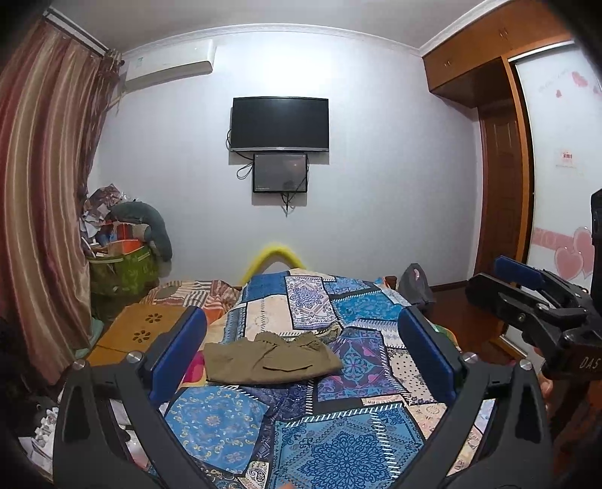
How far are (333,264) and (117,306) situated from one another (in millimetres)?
1769

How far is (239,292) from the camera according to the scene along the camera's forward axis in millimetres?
1177

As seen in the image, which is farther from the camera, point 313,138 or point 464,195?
point 464,195

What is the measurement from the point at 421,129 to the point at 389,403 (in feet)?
7.091

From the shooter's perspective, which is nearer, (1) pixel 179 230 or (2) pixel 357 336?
(2) pixel 357 336

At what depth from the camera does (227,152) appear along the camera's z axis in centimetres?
160.3

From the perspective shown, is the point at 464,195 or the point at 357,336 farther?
the point at 464,195

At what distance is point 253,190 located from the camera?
5.340 feet

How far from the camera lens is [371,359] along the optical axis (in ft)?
1.766

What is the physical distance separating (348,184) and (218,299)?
128.7 cm

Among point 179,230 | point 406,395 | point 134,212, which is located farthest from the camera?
point 179,230

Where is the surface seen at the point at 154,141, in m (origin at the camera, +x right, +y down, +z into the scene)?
(-1.218, -0.834, 1.485)

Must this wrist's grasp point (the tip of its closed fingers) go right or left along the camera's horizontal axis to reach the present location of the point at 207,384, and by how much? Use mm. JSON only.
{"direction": "left", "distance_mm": 235}

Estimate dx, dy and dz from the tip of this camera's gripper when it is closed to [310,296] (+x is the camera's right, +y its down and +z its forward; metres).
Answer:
(0.036, 0.181, 0.793)

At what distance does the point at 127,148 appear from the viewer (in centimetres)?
144.6

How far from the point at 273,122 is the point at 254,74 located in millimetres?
510

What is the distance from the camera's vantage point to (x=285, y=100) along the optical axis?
4.931ft

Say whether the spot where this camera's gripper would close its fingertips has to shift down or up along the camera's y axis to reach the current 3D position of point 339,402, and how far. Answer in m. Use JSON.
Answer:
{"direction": "down", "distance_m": 0.283}

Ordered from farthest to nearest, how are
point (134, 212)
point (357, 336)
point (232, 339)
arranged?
point (134, 212)
point (232, 339)
point (357, 336)

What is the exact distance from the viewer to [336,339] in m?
0.603

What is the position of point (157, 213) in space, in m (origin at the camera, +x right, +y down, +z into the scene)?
(-1.116, -0.228, 1.526)

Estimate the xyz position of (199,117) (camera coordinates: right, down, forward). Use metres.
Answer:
(-0.810, -0.987, 1.505)

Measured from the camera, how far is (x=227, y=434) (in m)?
0.299

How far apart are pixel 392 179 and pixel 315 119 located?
0.811 m

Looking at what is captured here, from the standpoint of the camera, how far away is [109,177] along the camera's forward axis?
1460 mm

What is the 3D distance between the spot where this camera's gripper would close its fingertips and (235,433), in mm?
383

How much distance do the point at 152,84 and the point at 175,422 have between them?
2.314 metres
